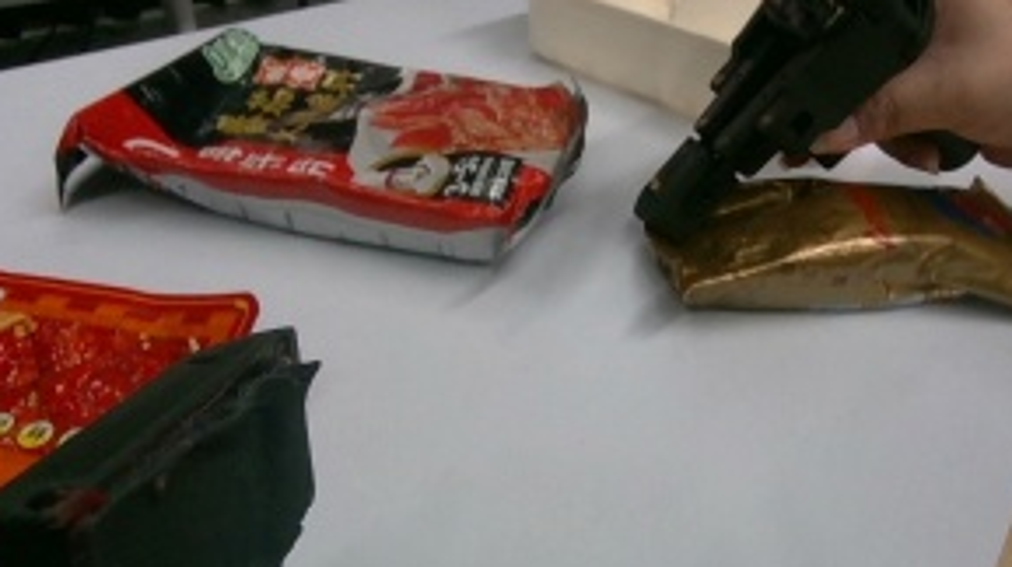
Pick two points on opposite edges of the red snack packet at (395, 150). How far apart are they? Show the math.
Physical span ≈ 19.3 cm
Endpoints: (88, 108), (566, 174)
Apparent span = √((566 − 88)² + (174 − 108)²) = 483 px
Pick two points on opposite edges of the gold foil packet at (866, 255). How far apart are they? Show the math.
Physical span ≈ 5.2 cm
Endpoints: (865, 305), (868, 186)
Apparent span = √((868 − 865)² + (305 − 186)²) = 119 px
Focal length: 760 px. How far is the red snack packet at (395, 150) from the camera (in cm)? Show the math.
Depth = focal length × physical span / apparent span = 760 × 19.3 / 483 = 30.4 cm
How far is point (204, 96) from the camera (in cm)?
35.8
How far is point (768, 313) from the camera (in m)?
0.308
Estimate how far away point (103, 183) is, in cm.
32.1
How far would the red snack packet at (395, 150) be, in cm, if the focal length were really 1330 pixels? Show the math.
Depth = focal length × physical span / apparent span = 1330 × 19.3 / 483 = 53.1 cm
